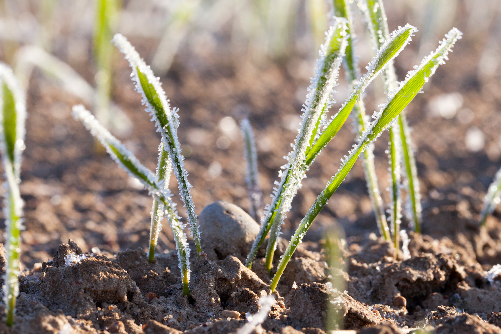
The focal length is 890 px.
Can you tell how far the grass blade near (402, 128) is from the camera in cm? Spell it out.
twenty-seven centimetres
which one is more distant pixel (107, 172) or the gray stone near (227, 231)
pixel (107, 172)
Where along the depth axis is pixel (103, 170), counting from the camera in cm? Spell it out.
thirty-seven centimetres
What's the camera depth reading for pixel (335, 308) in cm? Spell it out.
twenty-three centimetres
